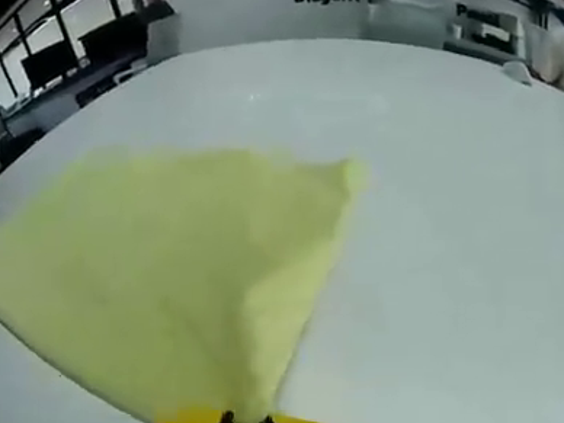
lens-to-pixel (x=67, y=42) distance (millimetres):
2121
sensor-to-pixel (x=57, y=101) distance (millimetres):
1691
camera-to-pixel (x=215, y=134) distance (millimetres):
338
more distant: pixel (x=335, y=352) or pixel (x=35, y=76):
pixel (x=35, y=76)
pixel (x=192, y=394) depth value (millimetres):
118
